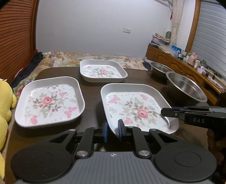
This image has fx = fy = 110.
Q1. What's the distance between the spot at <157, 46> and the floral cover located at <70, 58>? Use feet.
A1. 5.8

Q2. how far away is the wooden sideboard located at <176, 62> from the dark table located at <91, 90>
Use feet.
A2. 5.6

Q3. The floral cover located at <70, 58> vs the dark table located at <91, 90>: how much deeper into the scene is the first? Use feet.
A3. 2.9

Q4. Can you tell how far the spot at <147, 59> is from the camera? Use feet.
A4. 7.5

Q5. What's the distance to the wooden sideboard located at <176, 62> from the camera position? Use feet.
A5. 4.8

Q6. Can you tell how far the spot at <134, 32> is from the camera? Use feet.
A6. 6.4

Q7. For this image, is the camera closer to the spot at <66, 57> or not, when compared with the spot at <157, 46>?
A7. yep

